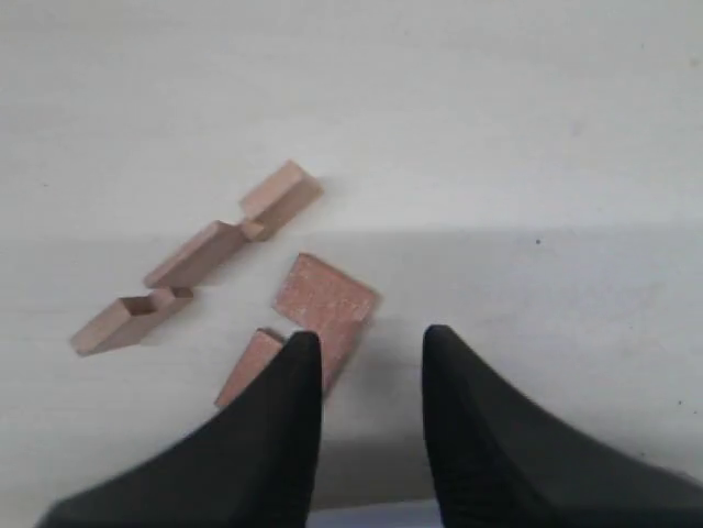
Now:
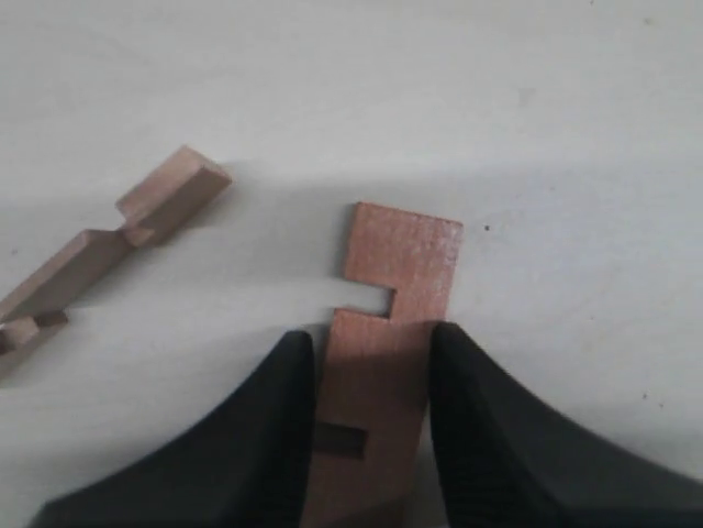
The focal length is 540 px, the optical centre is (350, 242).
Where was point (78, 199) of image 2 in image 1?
[208, 202]
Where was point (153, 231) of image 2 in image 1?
[263, 227]
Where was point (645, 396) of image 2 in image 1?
[680, 403]
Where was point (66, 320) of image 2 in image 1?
[192, 296]
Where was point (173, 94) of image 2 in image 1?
[284, 123]
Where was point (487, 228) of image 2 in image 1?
[538, 241]
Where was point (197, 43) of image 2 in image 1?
[305, 84]
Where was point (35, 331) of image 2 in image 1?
[172, 299]
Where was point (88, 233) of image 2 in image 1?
[217, 223]
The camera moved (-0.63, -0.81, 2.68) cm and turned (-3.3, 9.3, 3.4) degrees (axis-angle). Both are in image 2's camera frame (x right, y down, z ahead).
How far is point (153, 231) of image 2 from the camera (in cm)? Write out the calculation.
Same point in image 1: (263, 227)
Lens distortion: small
With the camera's turn undone = (263, 227) rotated by (3.3, -9.3, -3.4) degrees = (168, 203)
Disparity in y = 203 − 231 = -28 px
Pixels from centre = 203 − 242 = -39 px
Depth = (focal length × move down − pixels from centre × move ahead) / disparity = (540 × (-0.81) − (-39) × 2.68) / (-28) = (-437.4 − (-104.52)) / (-28) = -332.88 / (-28) = 11.9 cm
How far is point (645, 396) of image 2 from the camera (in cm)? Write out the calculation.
Same point in image 1: (680, 403)
Lens distortion: small
With the camera's turn undone = (680, 403) rotated by (3.3, -9.3, -3.4) degrees = (573, 343)
Disparity in x = 573 − 645 = -72 px
Pixels from centre = 573 − 350 = 223 px
Depth = (focal length × move right − pixels from centre × move ahead) / disparity = (540 × (-0.63) − 223 × 2.68) / (-72) = (-340.2 − 597.64) / (-72) = -937.84 / (-72) = 13.0 cm
